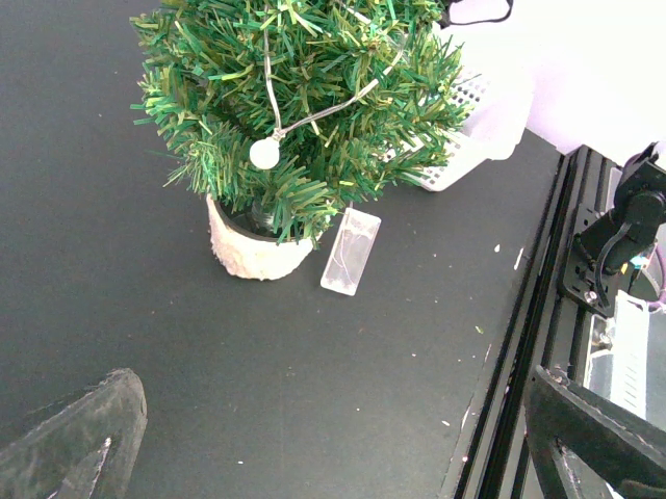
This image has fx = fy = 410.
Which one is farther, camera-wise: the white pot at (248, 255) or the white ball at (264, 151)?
The white pot
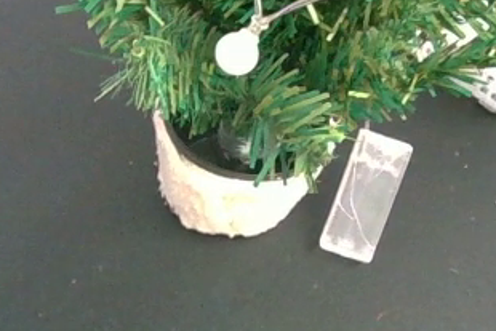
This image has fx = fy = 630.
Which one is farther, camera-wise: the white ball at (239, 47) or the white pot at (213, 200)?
The white pot
